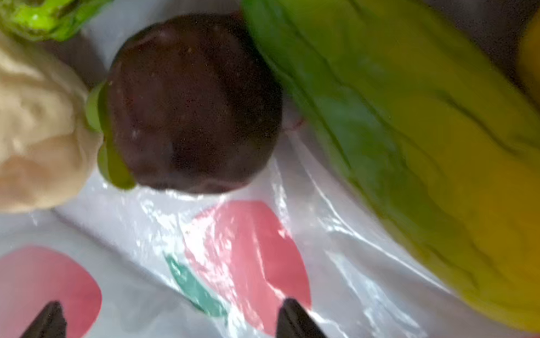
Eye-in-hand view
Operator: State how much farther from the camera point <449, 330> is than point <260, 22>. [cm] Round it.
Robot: 6 cm
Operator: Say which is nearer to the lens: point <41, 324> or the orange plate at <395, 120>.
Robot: No orange plate in view, so I can't say.
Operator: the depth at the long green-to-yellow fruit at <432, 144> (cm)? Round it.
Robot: 10 cm
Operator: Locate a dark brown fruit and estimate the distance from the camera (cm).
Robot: <194, 101>, 10 cm
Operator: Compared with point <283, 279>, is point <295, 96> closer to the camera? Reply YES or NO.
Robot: YES
